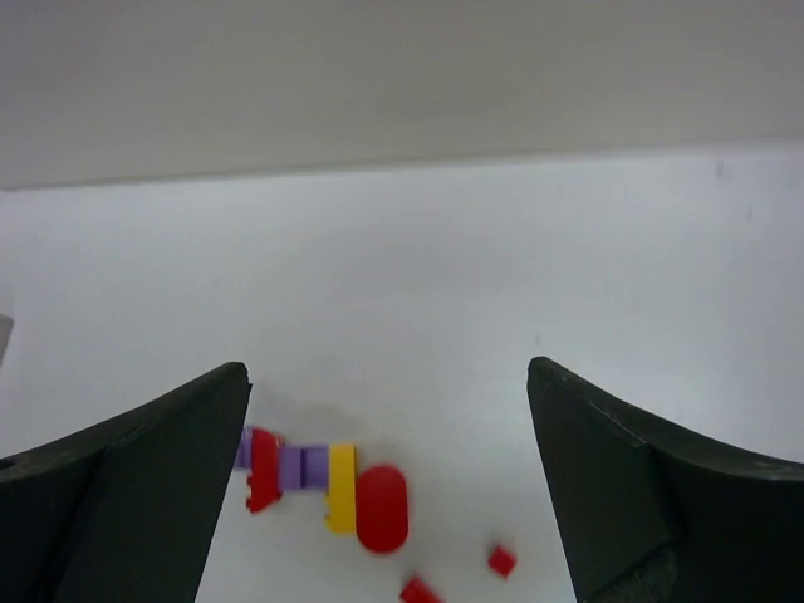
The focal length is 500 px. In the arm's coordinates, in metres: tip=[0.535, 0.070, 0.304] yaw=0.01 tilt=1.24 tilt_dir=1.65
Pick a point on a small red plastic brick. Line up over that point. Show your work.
Small red plastic brick: at (500, 559)
Spot straight below the gripper: (462, 445)
Gap right in the picture ≈ 0.024 m
Gap up in the picture ≈ -0.082 m
Picture right, in the arm's axes = (cos(yaw), sin(yaw)) = (cos(0.01), sin(0.01)) = (1.000, 0.010)
Picture up, in the arm's axes = (-sin(yaw), cos(yaw)) = (-0.010, 1.000)
Move = gap right · picture right + gap up · picture up = 0.024 · (1.000, 0.010) + (-0.082) · (-0.010, 1.000) = (0.025, -0.082) m
Goal = tip + move = (0.535, 0.070) + (0.025, -0.082) = (0.560, -0.012) m
Length of the move = √(0.025² + (-0.082)²) = 0.086 m
Lined up to begin with (within 0.02 m)? 0.086 ≥ 0.02, so no
